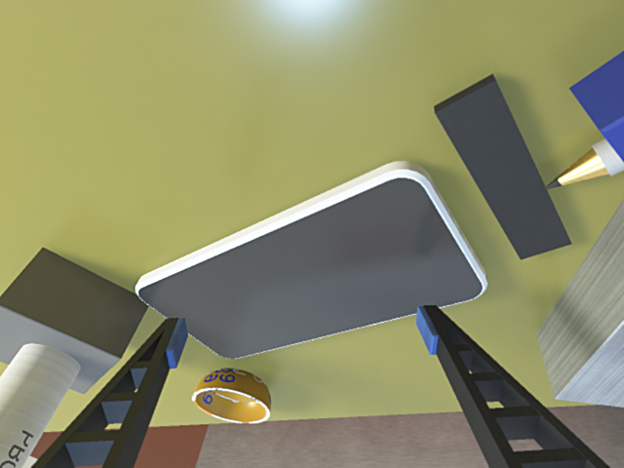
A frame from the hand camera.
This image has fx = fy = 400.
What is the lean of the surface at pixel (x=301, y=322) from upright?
90 degrees

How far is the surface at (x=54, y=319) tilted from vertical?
0 degrees

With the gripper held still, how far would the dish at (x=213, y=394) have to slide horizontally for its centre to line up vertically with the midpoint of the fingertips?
0.14m

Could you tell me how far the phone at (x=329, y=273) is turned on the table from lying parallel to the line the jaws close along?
34 degrees

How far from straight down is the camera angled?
45 degrees

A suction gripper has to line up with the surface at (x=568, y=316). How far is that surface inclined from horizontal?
90 degrees

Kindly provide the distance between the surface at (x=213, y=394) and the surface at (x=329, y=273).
0.17m

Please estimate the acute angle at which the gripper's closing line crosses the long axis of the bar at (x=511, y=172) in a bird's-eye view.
53 degrees

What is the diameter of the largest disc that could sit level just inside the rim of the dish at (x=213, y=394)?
0.05m

